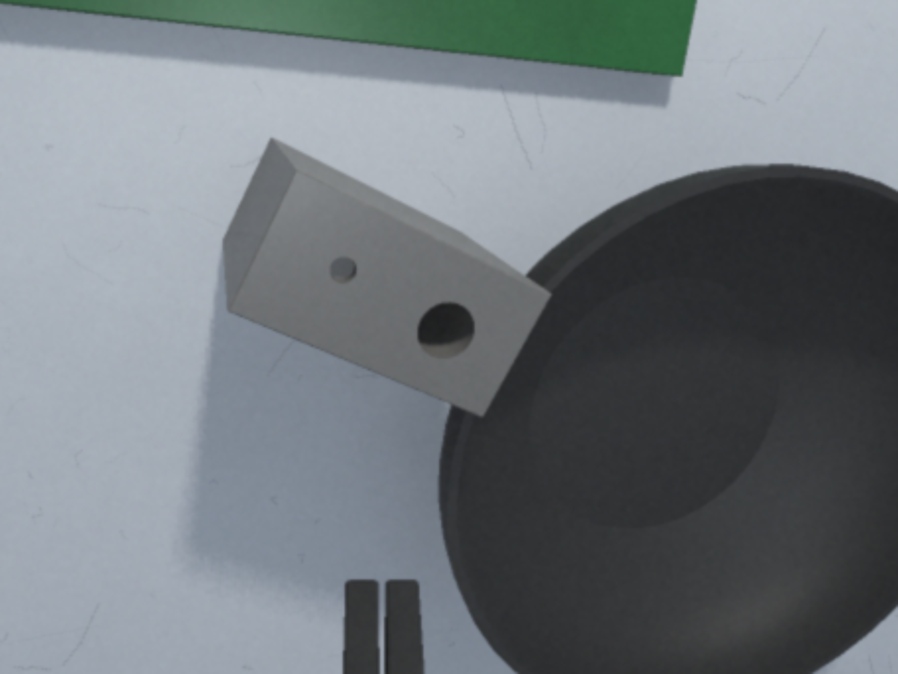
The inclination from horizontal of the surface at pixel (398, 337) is 0°.
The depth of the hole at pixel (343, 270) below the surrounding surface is 0.4 cm.
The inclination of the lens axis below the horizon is 64°.
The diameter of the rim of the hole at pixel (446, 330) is 1.5 cm.
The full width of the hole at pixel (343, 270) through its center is 0.7 cm.
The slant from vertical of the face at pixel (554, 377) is 89°.
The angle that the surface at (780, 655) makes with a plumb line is 8°.
